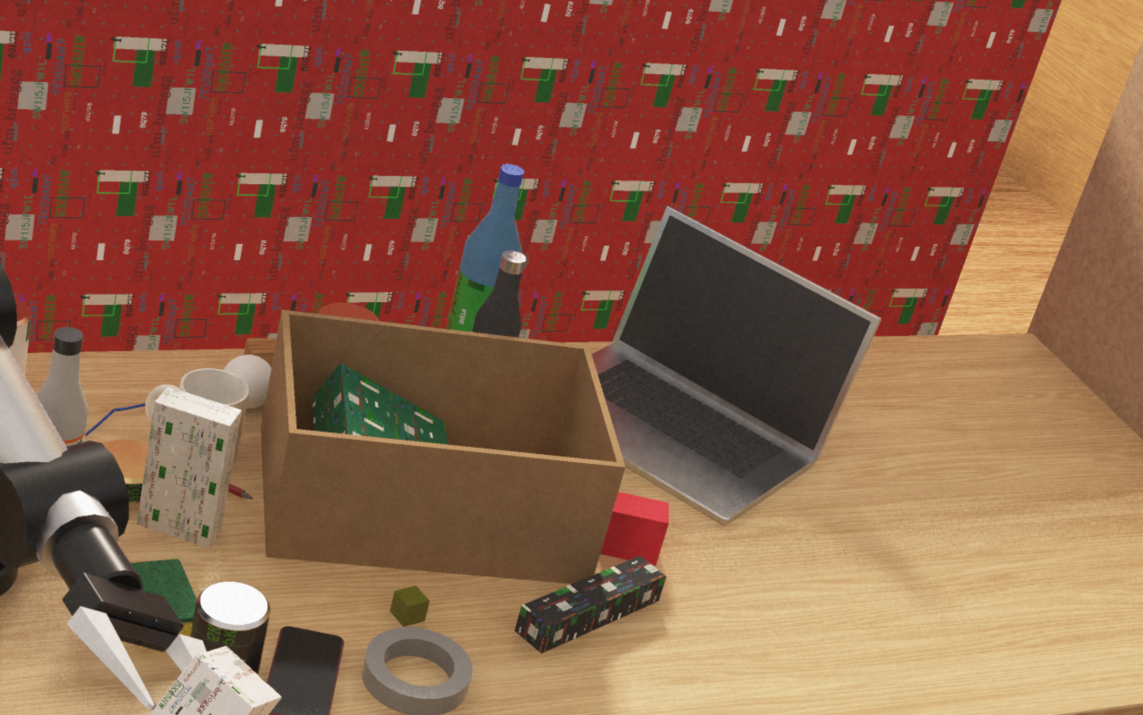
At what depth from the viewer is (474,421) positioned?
2.506 metres

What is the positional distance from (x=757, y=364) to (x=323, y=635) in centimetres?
81.8

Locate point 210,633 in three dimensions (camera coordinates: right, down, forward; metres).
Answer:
(-0.356, 0.271, 1.979)

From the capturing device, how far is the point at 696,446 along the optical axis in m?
2.642

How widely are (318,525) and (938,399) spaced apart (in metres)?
1.076

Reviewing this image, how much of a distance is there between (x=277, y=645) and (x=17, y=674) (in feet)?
0.881

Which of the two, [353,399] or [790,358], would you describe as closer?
[353,399]

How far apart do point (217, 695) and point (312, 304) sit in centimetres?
121.7

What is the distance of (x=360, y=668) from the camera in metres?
2.129

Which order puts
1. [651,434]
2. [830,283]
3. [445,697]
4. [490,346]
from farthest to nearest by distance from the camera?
1. [830,283]
2. [651,434]
3. [490,346]
4. [445,697]

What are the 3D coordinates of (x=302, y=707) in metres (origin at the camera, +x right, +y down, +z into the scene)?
(-0.274, 0.356, 2.046)

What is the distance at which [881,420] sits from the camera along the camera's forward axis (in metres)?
2.839

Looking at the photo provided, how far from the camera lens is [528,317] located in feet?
10.083

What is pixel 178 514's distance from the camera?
7.325 feet

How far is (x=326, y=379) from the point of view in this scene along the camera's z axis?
96.06 inches

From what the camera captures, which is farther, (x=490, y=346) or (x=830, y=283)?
(x=830, y=283)

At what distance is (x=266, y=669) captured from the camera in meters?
2.095
